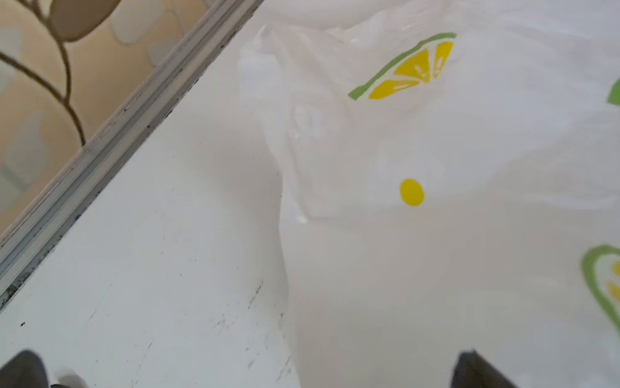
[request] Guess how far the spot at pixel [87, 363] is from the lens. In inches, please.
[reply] around 10.6 inches
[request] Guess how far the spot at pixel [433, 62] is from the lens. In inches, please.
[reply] around 9.8 inches
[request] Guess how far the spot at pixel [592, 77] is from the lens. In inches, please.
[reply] around 9.7 inches
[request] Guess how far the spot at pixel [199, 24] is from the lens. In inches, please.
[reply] around 17.4 inches
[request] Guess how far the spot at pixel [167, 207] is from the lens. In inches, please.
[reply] around 12.4 inches
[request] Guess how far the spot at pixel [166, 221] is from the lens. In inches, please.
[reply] around 12.3 inches
